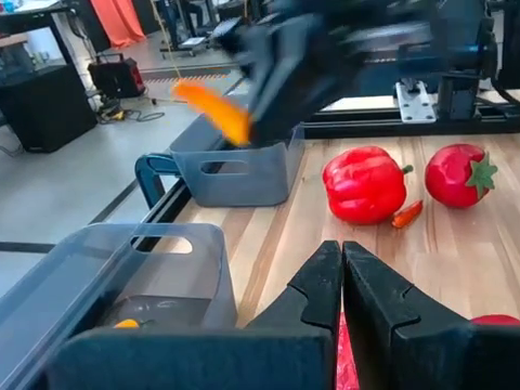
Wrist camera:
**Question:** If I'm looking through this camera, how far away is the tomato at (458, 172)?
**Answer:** It's about 35.3cm away.

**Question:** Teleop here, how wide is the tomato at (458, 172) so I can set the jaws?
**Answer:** Somewhere near 6.7cm.

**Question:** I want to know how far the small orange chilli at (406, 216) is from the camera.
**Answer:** Its depth is about 36.9cm.

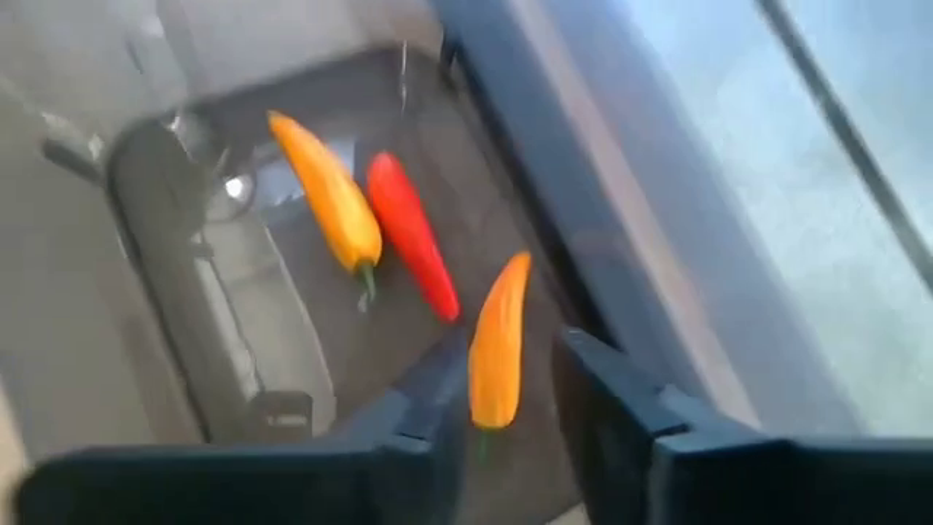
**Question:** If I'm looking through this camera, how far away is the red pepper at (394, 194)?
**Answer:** It's about 15.1cm away.

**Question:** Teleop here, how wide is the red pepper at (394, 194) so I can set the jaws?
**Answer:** Somewhere near 1.2cm.

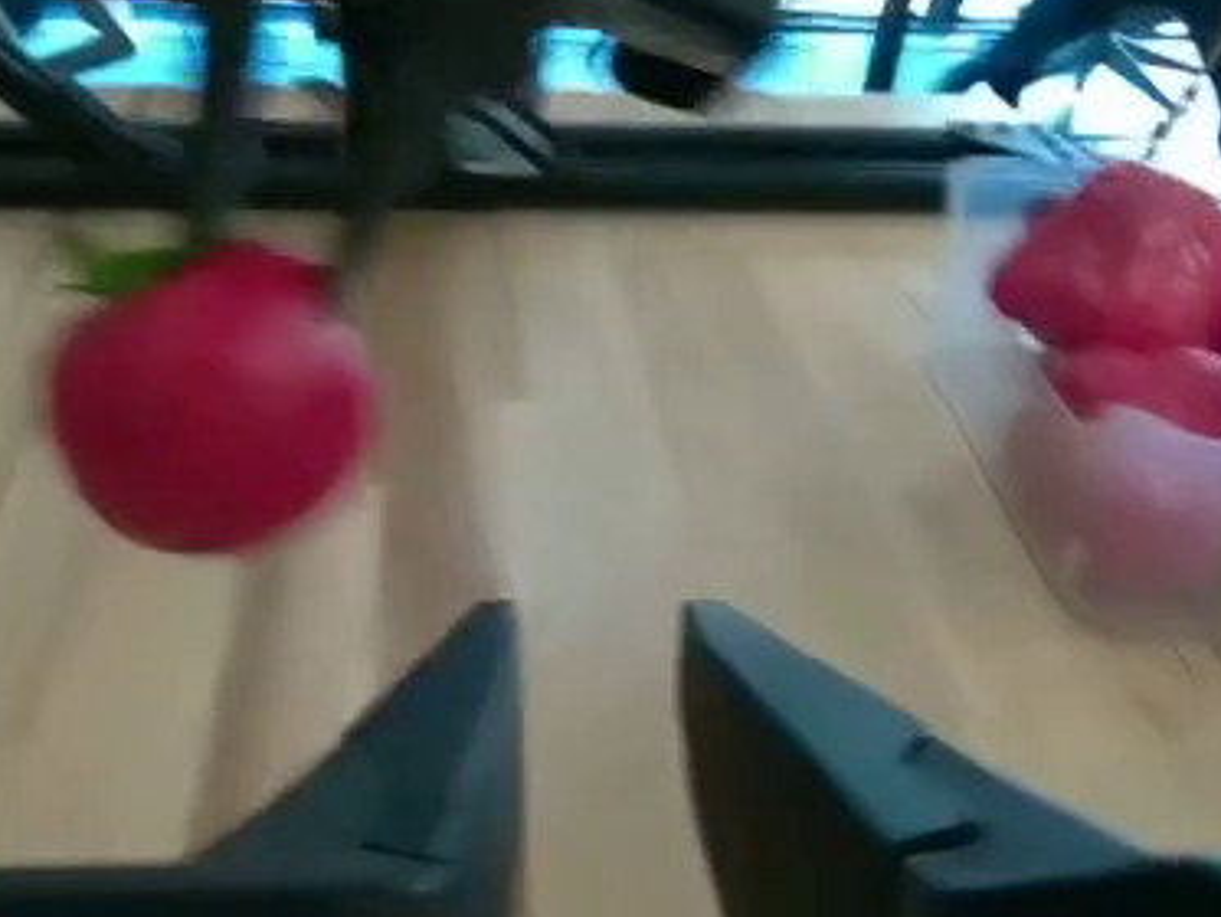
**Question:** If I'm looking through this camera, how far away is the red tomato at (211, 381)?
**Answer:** It's about 19.8cm away.

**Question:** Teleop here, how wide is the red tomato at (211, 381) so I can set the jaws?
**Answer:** Somewhere near 6.1cm.

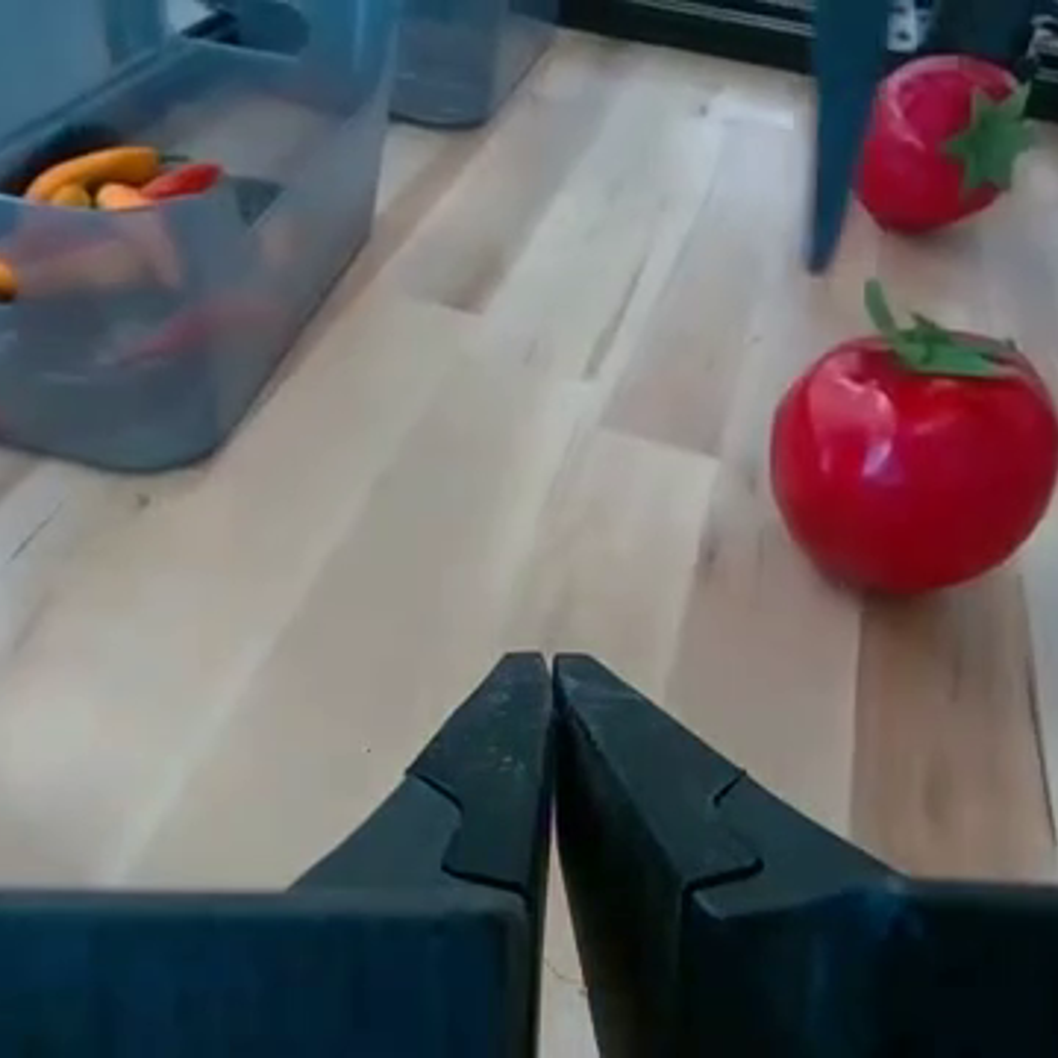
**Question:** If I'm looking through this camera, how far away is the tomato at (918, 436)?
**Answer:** It's about 21.3cm away.

